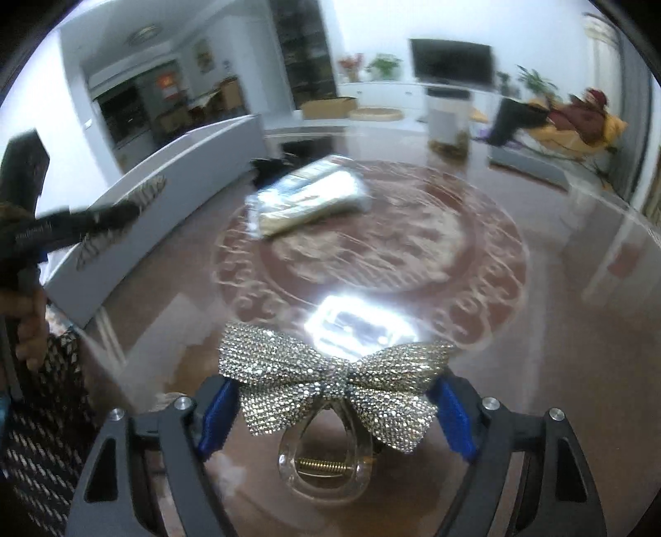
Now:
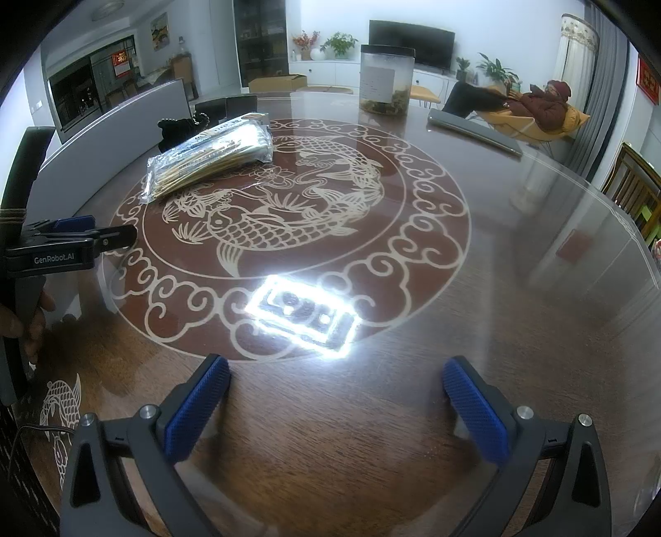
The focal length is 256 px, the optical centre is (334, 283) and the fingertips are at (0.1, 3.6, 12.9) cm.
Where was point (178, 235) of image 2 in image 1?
[297, 272]
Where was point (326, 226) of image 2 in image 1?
[426, 272]
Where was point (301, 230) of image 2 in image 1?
[408, 274]
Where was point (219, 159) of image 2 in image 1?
[323, 203]
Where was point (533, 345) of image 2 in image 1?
[586, 357]
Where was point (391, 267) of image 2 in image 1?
[475, 305]
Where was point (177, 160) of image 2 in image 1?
[280, 201]
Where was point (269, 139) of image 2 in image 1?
[363, 186]
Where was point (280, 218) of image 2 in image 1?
[388, 263]
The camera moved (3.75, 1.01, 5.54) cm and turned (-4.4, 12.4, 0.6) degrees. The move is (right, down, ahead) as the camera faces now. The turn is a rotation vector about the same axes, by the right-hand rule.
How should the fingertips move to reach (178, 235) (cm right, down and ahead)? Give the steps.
In image 1: (297, 272)
Lens distortion: too large to triangulate
Depth by eye ~ 17.3 cm
Right of the camera ~ -12.4 cm
Down from the camera ~ -3.8 cm
Offset = (right, down, depth) - fingertips = (-12.4, -3.8, 17.3) - (0.1, 3.6, 12.9) = (-12.5, -7.4, 4.4) cm
Would the fingertips close on that exact spot? no
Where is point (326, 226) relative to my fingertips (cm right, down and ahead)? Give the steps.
In image 1: (426, 272)
Lens distortion: too large to triangulate
Depth by eye ~ 17.3 cm
Right of the camera = (x - centre x) * depth / focal length = (326 - 334) * 17.3 / 256 = -0.5 cm
Down from the camera = (y - centre y) * depth / focal length = (226 - 283) * 17.3 / 256 = -3.9 cm
Offset = (right, down, depth) - fingertips = (-0.5, -3.9, 17.3) - (0.1, 3.6, 12.9) = (-0.6, -7.5, 4.4) cm
Would the fingertips close on that exact spot? no
